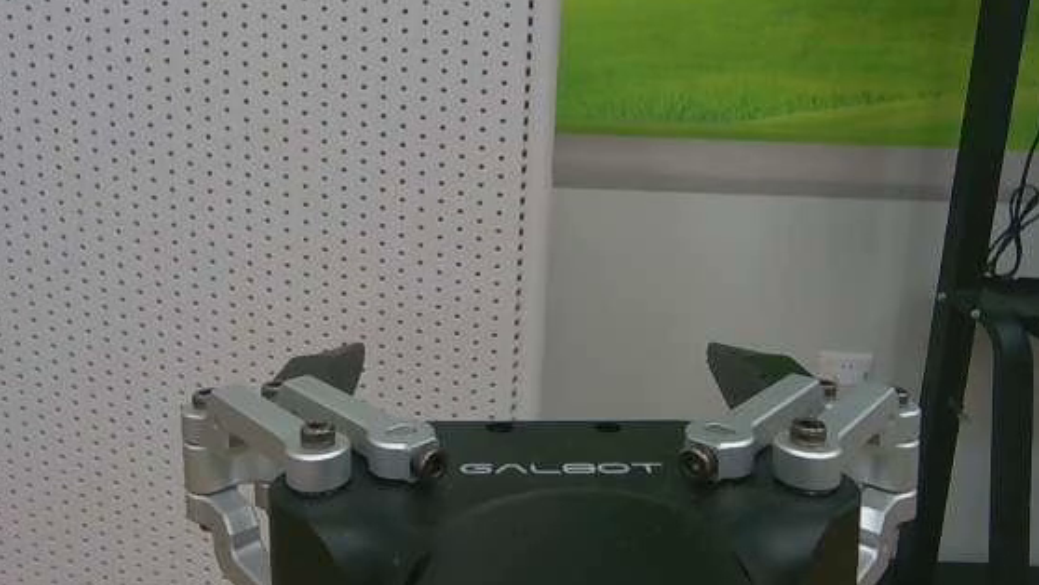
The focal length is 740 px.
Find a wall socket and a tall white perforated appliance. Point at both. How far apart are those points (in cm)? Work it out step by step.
Wall socket: at (859, 366), depth: about 119.8 cm
Tall white perforated appliance: at (246, 75), depth: about 62.7 cm
Difference in the image plane: about 89.3 cm
Depth difference = 119.8 - 62.7 = 57.1 cm
Distance = sqrt(difference in the image plane^2 + depth difference^2) = sqrt(89.3^2 + 57.1^2) = 106.0 cm
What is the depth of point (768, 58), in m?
1.120
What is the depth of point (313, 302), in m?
0.663
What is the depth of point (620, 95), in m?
1.141
